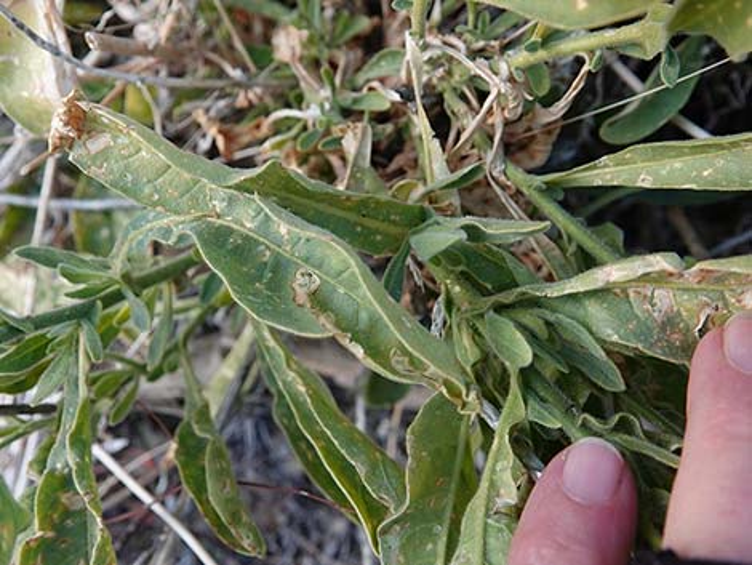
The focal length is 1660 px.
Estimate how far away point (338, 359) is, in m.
0.394
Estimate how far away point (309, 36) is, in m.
0.352
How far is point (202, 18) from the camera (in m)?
0.374
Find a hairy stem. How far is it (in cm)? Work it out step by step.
Position in the image: (560, 215)
Edge pixels: (508, 167), (612, 261)
Span in the image = sqrt((612 - 508)**2 + (261 - 167)**2) = 140 px
Actual span ~ 2.6 cm
Depth = focal length * actual span / span in the image = 1660 * 2.6 / 140 = 30.8 cm
